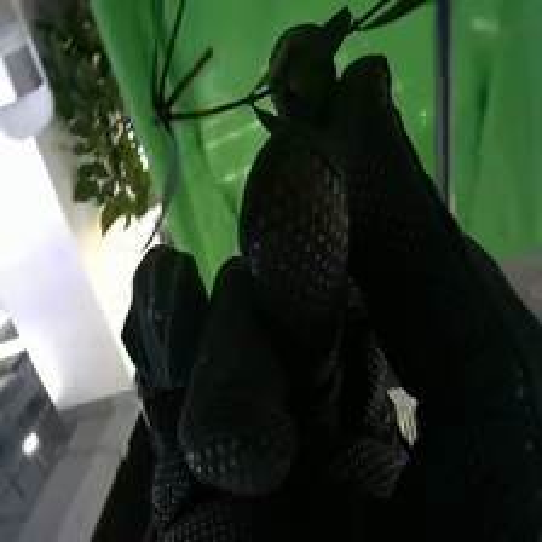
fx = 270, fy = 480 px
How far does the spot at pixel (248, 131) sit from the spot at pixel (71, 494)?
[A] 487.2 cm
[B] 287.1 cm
B

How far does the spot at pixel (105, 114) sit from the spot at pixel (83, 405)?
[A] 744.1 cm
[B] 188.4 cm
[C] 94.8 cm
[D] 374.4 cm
B

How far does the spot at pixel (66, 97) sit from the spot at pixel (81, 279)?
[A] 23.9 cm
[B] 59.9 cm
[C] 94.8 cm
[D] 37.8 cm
C

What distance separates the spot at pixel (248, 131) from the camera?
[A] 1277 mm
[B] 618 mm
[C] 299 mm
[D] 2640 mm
A

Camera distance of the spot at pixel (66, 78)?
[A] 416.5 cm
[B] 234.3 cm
B

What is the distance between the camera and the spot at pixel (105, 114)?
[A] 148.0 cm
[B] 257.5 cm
B

